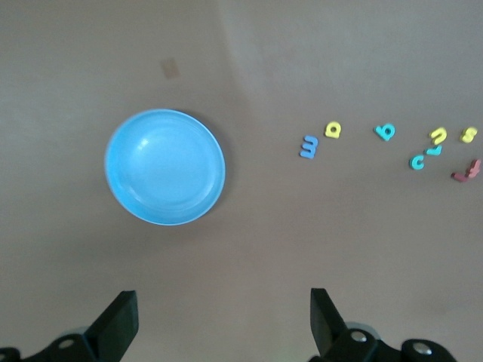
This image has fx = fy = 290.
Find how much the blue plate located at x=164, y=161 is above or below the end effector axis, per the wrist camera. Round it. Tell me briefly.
7 centimetres up relative to the gripper axis.
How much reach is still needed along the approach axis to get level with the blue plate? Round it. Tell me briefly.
Estimated 35 centimetres.
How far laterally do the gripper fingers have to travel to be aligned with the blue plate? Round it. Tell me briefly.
For the blue plate: 13 centimetres to the left.
